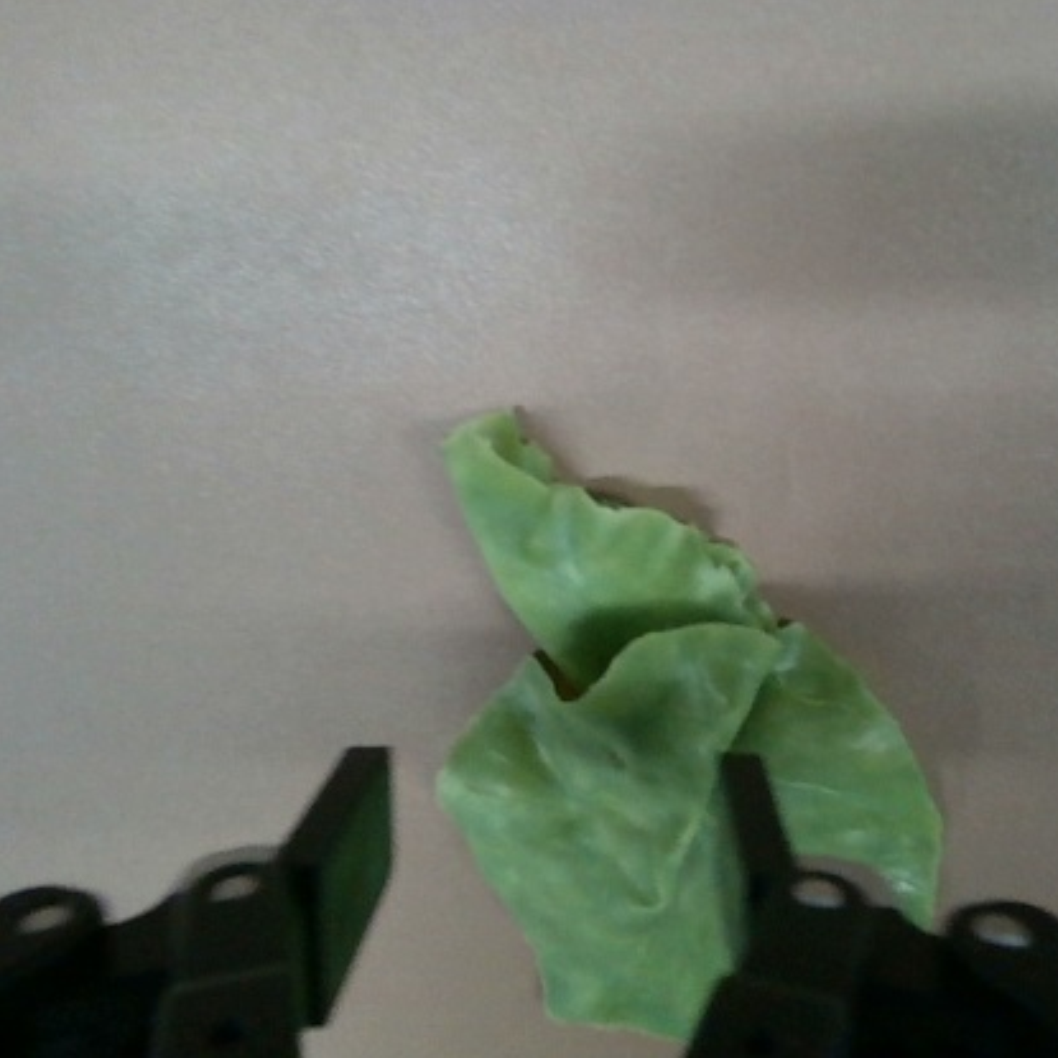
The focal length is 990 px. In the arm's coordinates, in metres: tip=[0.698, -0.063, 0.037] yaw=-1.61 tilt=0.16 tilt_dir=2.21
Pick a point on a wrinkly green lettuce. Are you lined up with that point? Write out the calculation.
Wrinkly green lettuce: at (587, 809)
Going straight down, the gripper lands at: (559, 811)
Error right in the image ~ 0.005 m
Error up in the image ~ 0.001 m
Image right, in the arm's axes = (cos(yaw), sin(yaw)) = (cos(-1.61), sin(-1.61)) = (-0.039, -0.999)
Image up, in the arm's axes = (-sin(yaw), cos(yaw)) = (0.999, -0.039)
Move = error right * image right + error up * image up = 0.005 * (-0.039, -0.999) + 0.001 * (0.999, -0.039) = (0.001, -0.005) m
New position = tip + move = (0.698, -0.063) + (0.001, -0.005) = (0.699, -0.068) m
Distance to move = sqrt(0.001**2 + (-0.005)**2) = 0.005 m
Lined up (within 0.02 m)? 0.005 < 0.02, so yes
